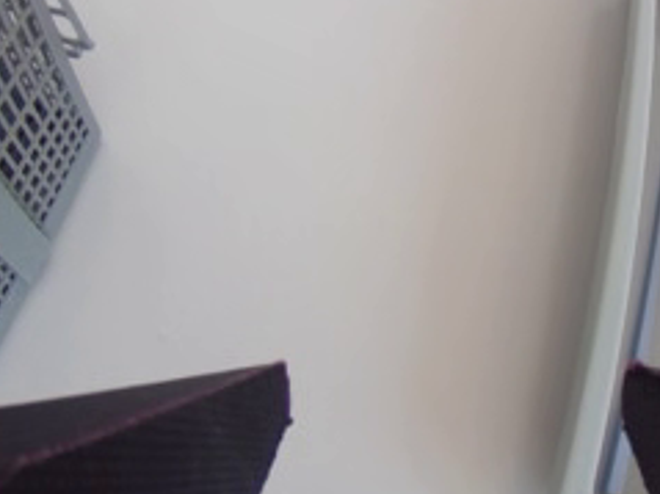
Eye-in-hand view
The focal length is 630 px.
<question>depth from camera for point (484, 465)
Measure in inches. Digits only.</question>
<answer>8.5</answer>
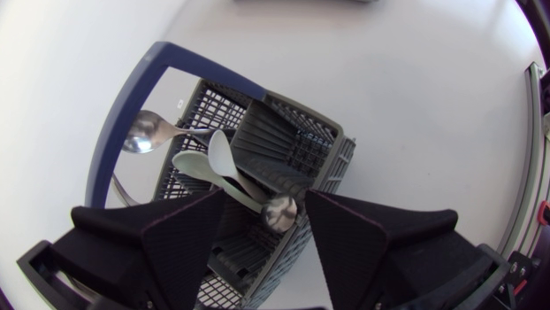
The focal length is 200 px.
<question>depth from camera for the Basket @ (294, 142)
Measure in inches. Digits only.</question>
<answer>9.4</answer>
